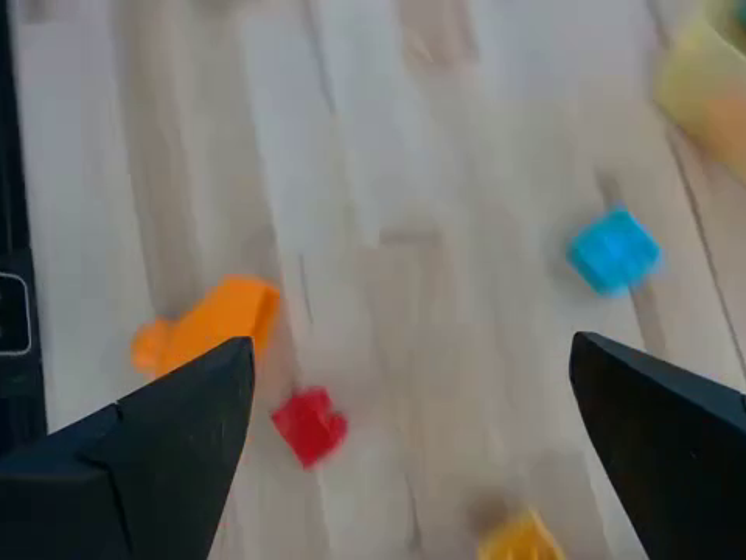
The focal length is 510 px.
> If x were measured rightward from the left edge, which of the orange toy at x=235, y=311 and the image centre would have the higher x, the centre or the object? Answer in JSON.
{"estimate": "the centre"}
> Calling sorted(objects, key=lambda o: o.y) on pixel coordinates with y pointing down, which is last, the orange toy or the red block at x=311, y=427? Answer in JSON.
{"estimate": "the red block"}
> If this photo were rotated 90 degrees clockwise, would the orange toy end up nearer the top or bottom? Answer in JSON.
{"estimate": "top"}
